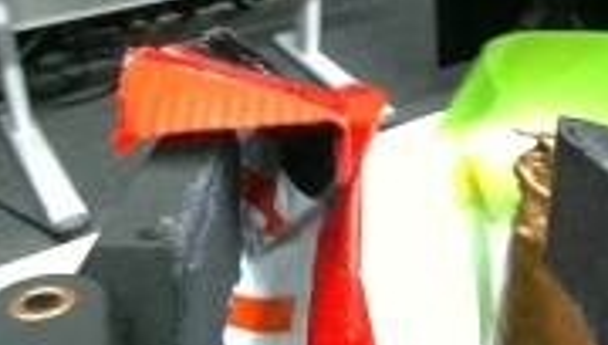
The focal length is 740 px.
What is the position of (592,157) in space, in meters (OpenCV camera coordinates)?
(0.037, -0.002, 0.092)

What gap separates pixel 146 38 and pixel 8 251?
84.3cm

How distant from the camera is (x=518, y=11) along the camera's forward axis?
1597mm

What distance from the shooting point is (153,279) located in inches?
2.76

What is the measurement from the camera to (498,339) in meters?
0.175

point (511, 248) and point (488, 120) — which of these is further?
point (488, 120)

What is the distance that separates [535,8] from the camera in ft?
5.106

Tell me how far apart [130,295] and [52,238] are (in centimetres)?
141.2

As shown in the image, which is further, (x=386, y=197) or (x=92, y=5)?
(x=92, y=5)

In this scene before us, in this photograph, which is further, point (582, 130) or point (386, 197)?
point (386, 197)

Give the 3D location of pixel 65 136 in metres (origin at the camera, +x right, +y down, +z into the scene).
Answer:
(-0.540, -0.082, 1.686)

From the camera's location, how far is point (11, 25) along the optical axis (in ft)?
5.039

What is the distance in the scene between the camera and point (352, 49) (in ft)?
6.672

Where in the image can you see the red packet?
(319, 295)

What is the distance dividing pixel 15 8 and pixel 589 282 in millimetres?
1595

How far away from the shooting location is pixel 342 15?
7.241 feet

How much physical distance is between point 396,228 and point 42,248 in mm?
1117

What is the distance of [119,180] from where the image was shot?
1564mm
